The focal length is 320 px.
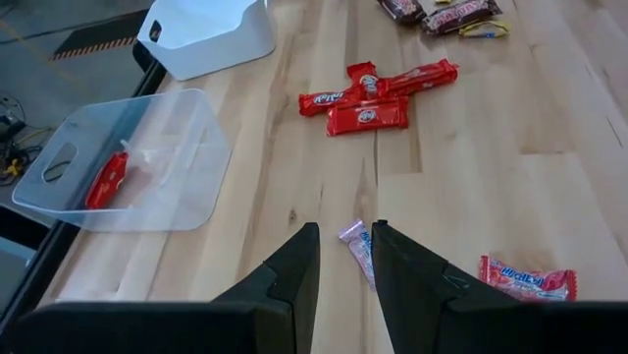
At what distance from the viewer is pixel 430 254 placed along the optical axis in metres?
0.08

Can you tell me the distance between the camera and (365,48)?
0.44 m

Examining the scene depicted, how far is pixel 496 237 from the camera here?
0.840 feet

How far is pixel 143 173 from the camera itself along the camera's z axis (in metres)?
0.41

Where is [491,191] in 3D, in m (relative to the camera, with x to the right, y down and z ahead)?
(0.154, 0.010, 0.279)

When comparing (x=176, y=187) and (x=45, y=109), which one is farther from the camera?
(x=45, y=109)

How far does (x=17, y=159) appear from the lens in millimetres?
2159

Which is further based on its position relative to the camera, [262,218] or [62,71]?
[62,71]

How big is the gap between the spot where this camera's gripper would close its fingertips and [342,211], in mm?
198

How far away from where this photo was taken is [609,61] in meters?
0.32

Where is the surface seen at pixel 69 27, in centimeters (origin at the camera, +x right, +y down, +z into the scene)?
(-268.5, -165.7, 341.0)

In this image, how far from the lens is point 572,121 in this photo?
0.972ft

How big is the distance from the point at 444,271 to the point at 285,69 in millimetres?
440

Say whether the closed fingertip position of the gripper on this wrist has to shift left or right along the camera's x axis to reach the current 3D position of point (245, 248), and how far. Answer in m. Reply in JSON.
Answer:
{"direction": "left", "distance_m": 0.080}

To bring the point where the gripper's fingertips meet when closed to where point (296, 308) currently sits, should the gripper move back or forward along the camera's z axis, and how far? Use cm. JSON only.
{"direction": "back", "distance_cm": 4.7}

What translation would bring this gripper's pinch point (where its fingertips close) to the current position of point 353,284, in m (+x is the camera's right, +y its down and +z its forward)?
(0.021, 0.068, 0.156)

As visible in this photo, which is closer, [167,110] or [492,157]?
[492,157]

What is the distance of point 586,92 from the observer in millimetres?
310

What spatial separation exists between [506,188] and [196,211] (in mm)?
311

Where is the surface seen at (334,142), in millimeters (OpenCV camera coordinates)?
(20, -43, 359)

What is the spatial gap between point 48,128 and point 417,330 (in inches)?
120.64

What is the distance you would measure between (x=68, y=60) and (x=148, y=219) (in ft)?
11.65

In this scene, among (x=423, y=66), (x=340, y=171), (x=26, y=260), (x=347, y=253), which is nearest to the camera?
(x=347, y=253)

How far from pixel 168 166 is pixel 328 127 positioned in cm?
21.4

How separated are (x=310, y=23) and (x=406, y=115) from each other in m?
0.28

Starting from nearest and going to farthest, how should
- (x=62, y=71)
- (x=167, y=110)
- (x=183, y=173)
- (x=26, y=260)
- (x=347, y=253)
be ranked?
(x=347, y=253) → (x=183, y=173) → (x=167, y=110) → (x=26, y=260) → (x=62, y=71)

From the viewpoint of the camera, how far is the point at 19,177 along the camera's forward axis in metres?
2.07
